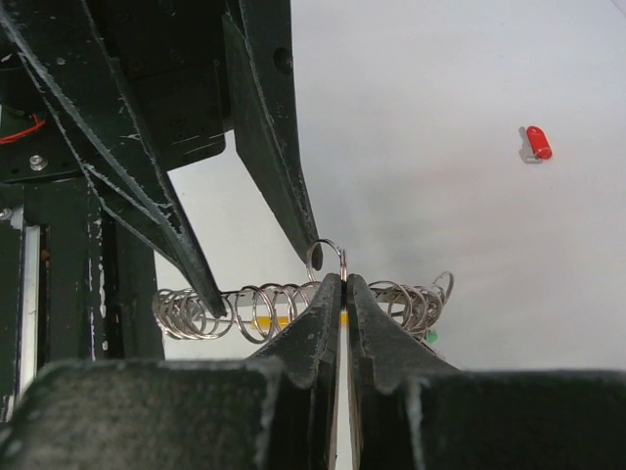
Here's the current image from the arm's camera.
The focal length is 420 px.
Operator: So how far away from us is the point at (x=453, y=58) in this picture? Report lengths in cm.
Robot: It's about 52.2 cm away.
Operator: Give the depth of the point at (x=292, y=165) relative to the camera. Report lengths in cm.
Robot: I'd estimate 16.0 cm.
Operator: What is the distance between the camera and the point at (x=418, y=265)? Report lengths in cm.
Robot: About 38.4 cm.
Operator: Which has the lower depth value, the point at (x=73, y=87) or the point at (x=386, y=203)?
Robot: The point at (x=73, y=87) sits closer.
Operator: hey which is further back, the point at (x=214, y=249) or the point at (x=290, y=187)
Robot: That would be the point at (x=214, y=249).
Operator: What's the straight distance from the point at (x=453, y=58) over to the point at (x=290, y=187)? Report lengths in cm.
Robot: approx 45.7 cm
Operator: Distance of the point at (x=386, y=203) relative to the point at (x=73, y=87)? Report lengths in cm.
Robot: Roughly 31.9 cm in a straight line.
